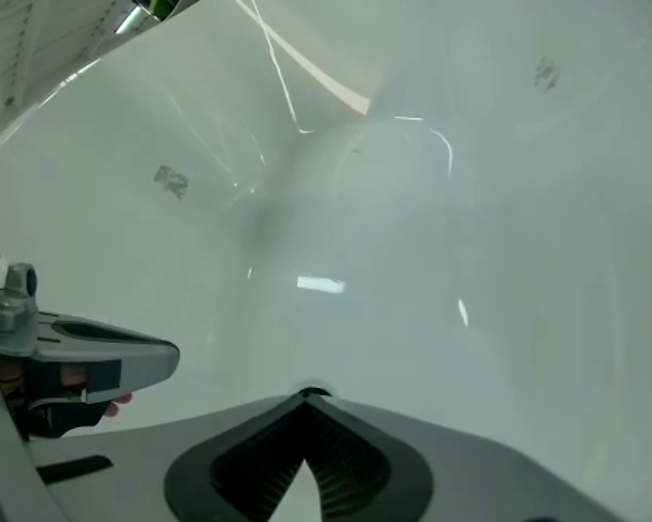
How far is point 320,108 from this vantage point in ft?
1.90

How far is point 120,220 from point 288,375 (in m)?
0.33

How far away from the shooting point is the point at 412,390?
223 millimetres

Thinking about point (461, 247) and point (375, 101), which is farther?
point (375, 101)

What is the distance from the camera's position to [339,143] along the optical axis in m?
0.55

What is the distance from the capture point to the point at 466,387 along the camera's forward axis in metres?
0.20

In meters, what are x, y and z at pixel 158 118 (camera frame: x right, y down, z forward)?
(-0.289, -0.267, 0.303)

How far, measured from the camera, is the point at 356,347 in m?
0.27

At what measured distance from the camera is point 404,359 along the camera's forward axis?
0.809ft

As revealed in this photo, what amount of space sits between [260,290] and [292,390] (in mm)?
177

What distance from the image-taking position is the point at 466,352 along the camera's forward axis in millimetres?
224

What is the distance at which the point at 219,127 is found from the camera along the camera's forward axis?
42.4cm

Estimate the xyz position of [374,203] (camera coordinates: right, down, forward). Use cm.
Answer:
(8.8, -10.5, 40.1)

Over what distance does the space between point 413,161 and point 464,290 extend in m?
0.29

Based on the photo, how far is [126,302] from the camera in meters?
0.23

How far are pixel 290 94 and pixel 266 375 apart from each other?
2.276 ft

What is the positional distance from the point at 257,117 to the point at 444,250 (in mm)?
527

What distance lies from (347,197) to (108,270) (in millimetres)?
415

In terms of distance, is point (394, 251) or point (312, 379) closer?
point (312, 379)

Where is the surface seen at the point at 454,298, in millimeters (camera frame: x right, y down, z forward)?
(166, 44, 264)

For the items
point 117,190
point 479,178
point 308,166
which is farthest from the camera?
point 308,166

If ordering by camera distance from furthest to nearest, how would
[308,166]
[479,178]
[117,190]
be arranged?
[308,166] > [479,178] > [117,190]
